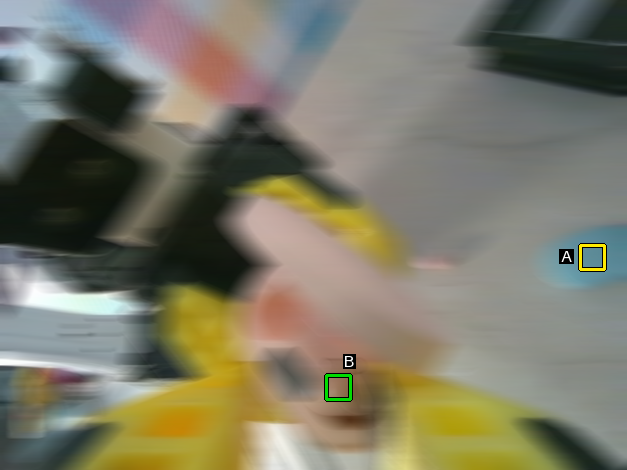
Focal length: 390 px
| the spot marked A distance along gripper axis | 17.8 cm |
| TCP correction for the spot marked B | right 0.6 cm, down 0.6 cm |
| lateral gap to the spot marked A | right 20.6 cm |
